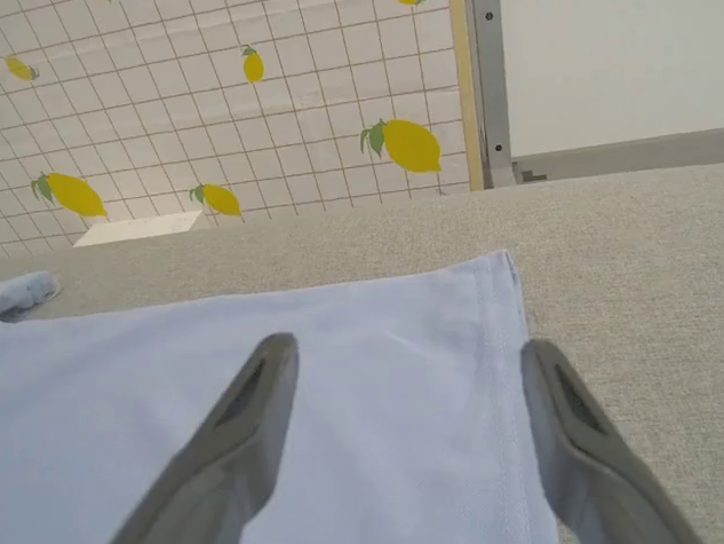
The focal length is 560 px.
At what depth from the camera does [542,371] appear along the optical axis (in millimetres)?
98

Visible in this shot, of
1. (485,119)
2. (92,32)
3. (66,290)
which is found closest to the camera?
(66,290)

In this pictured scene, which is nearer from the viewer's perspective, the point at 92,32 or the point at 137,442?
the point at 137,442

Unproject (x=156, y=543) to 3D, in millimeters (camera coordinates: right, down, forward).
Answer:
(-24, 32, 66)

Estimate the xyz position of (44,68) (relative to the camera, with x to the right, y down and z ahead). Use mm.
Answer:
(-480, -308, 887)

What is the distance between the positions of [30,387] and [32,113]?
789 mm

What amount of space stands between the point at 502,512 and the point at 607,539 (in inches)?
5.12

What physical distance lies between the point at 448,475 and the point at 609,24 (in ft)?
3.06

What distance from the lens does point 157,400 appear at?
0.27m

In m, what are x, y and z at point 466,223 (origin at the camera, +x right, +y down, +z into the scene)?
(0.068, -0.030, 0.361)

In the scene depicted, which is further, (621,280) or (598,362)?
(621,280)

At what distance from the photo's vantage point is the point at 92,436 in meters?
0.26

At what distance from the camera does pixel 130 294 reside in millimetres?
362

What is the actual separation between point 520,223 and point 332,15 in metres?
0.56

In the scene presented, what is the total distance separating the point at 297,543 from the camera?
19.5 cm

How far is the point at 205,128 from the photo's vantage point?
912 millimetres

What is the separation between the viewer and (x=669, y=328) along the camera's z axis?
24.4 centimetres

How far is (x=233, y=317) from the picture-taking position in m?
0.31

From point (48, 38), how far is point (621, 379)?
932 mm

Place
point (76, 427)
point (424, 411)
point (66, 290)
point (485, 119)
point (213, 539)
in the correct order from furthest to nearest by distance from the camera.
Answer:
point (485, 119) → point (66, 290) → point (76, 427) → point (424, 411) → point (213, 539)

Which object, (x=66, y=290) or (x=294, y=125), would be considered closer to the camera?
(x=66, y=290)

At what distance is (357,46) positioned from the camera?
0.81 meters

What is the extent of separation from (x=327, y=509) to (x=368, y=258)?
0.17 m
